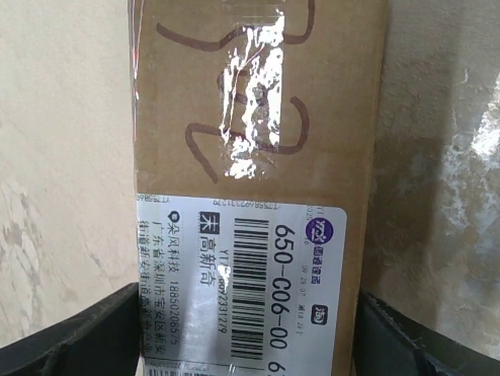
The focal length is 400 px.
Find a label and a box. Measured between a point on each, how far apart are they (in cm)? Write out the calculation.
Label: pixel (241, 276), depth: about 12.3 cm
Box: pixel (257, 75), depth: about 11.0 cm
Offset across the image: about 5.8 cm
Depth offset = 12.3 - 11.0 = 1.3 cm
Distance = sqrt(offset across the image^2 + depth offset^2) = sqrt(5.8^2 + 1.3^2) = 5.9 cm
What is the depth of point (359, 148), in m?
0.112
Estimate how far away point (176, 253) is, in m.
0.123
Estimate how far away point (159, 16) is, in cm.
10.9
